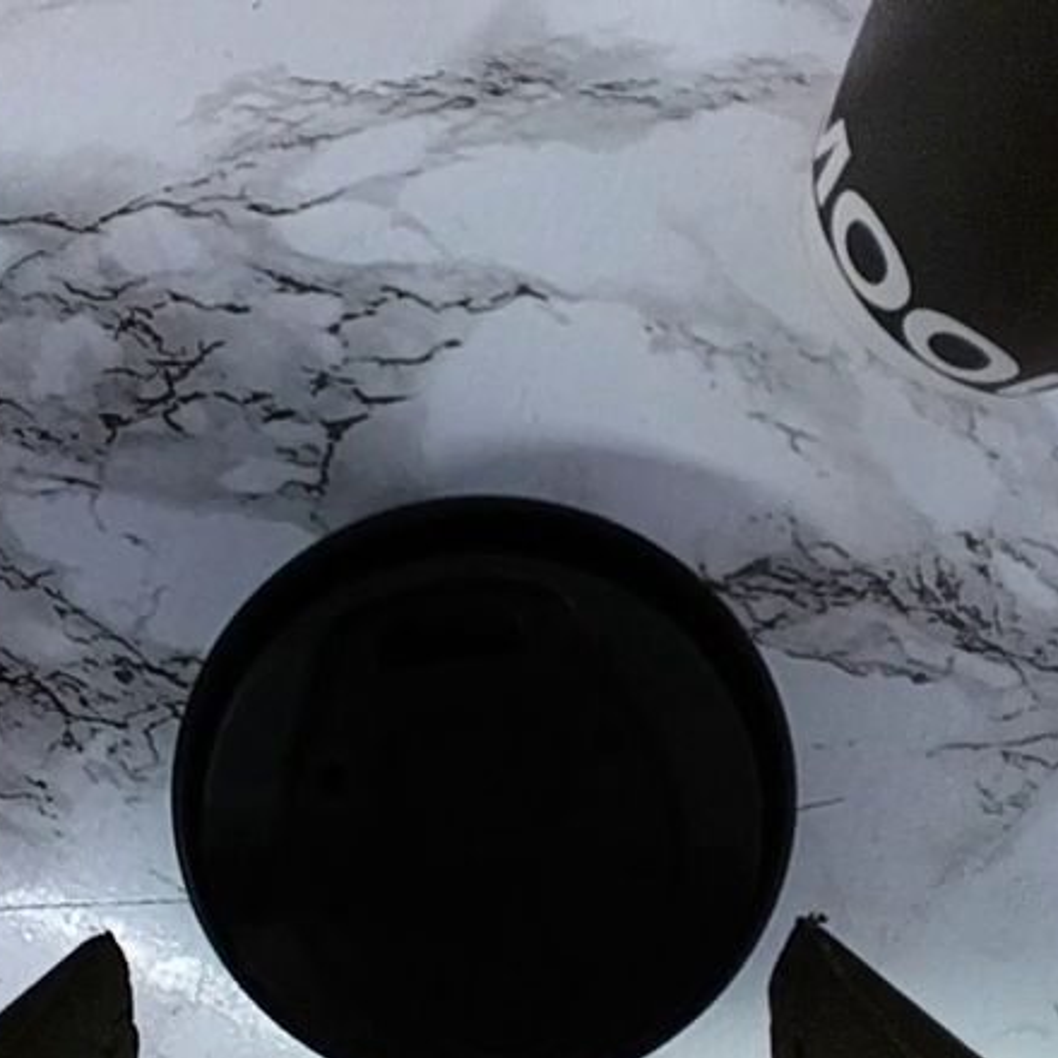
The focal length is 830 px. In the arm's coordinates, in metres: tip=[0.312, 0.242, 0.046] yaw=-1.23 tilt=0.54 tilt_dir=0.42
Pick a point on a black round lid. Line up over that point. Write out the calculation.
Black round lid: at (489, 775)
Where the gripper would land: (454, 974)
Offset right in the picture ≈ 0.004 m
Offset up in the picture ≈ 0.027 m
Picture right, in the arm's axes = (cos(yaw), sin(yaw)) = (cos(-1.23), sin(-1.23)) = (0.334, -0.942)
Picture up, in the arm's axes = (-sin(yaw), cos(yaw)) = (0.942, 0.334)
Move = offset right × picture right + offset up × picture up = 0.004 × (0.334, -0.942) + 0.027 × (0.942, 0.334) = (0.027, 0.005) m
Goal = tip + move = (0.312, 0.242) + (0.027, 0.005) = (0.339, 0.247) m
Length of the move = √(0.027² + 0.005²) = 0.027 m
Already lined up (within 0.02 m)? 0.027 ≥ 0.02, so no
